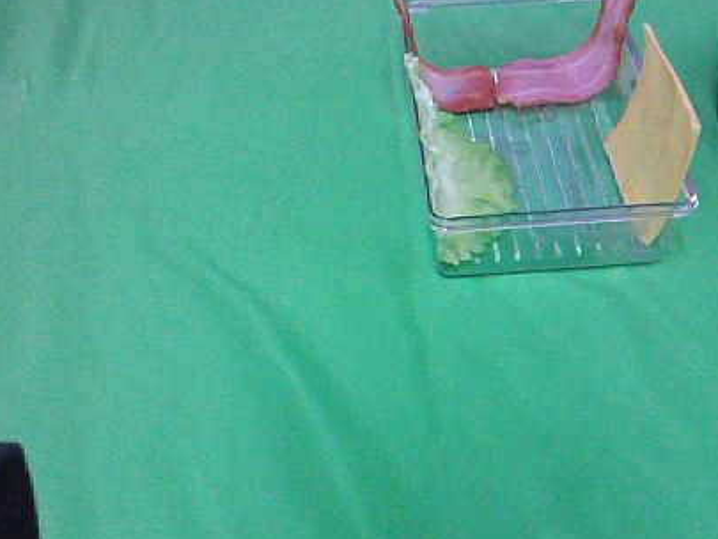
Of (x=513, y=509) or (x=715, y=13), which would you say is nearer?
(x=513, y=509)

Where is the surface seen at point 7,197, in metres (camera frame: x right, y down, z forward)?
(-0.201, -0.041, 0.513)

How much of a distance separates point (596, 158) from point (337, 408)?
223 mm

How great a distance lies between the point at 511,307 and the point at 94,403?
21.0 centimetres

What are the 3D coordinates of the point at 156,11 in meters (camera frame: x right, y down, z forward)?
(-0.143, -0.183, 0.628)

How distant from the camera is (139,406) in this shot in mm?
419

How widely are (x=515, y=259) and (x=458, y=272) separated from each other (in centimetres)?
3.1

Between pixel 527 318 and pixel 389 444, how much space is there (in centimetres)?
10.0

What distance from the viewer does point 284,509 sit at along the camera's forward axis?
1.254 ft

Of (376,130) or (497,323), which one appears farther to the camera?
(376,130)

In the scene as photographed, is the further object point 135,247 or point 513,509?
point 135,247

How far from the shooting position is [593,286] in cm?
45.3

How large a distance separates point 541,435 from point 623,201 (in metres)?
0.16

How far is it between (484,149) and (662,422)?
0.633ft

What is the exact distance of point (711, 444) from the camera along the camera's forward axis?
0.39 m

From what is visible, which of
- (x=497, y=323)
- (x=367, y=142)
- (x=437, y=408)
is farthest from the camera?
(x=367, y=142)

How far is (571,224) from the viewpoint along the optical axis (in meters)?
0.43

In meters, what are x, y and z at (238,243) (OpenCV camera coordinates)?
(-0.066, -0.014, 0.483)

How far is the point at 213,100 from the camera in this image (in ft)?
1.85

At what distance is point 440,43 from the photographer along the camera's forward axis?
0.59 meters

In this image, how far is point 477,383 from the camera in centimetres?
41.9

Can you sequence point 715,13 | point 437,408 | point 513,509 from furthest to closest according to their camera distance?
point 715,13 > point 437,408 > point 513,509

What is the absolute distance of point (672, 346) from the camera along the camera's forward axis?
0.43 meters
